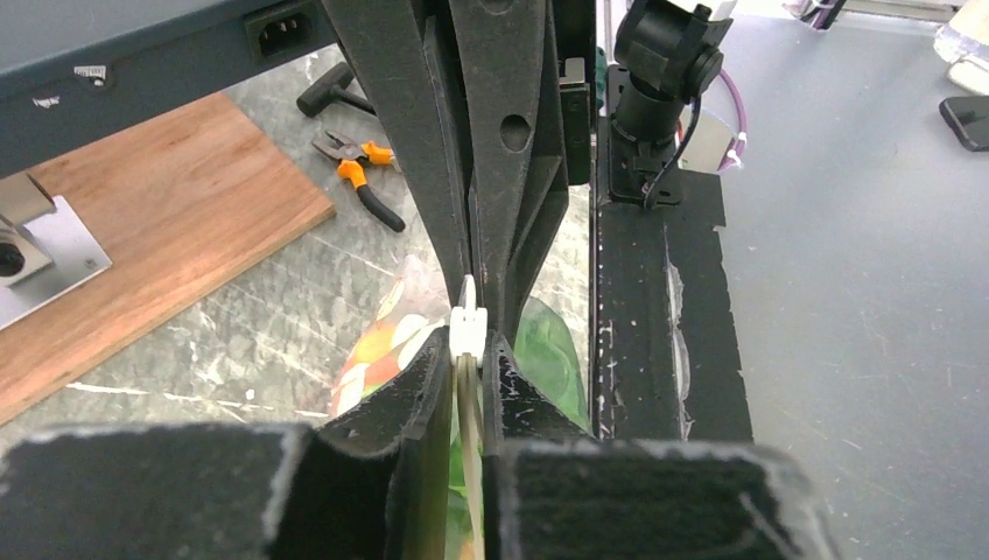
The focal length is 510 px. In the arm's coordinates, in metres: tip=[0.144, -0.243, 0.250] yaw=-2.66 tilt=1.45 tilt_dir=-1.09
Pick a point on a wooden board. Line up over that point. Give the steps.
Wooden board: at (187, 193)
Going straight down, the gripper lands at: (471, 488)
Error right in the image ≈ -0.264 m
Error up in the image ≈ 0.240 m
Image right, in the arm's axes = (cos(yaw), sin(yaw)) = (cos(-2.66), sin(-2.66)) = (-0.886, -0.463)
Image up, in the arm's axes = (-sin(yaw), cos(yaw)) = (0.463, -0.886)
Move = error right · image right + error up · image up = -0.264 · (-0.886, -0.463) + 0.240 · (0.463, -0.886) = (0.345, -0.090) m
Goal = tip + move = (0.144, -0.243) + (0.345, -0.090) = (0.489, -0.333) m
Distance to move = √(0.345² + (-0.090)²) = 0.357 m
Lined up already (within 0.02 m)? 0.357 ≥ 0.02, so no
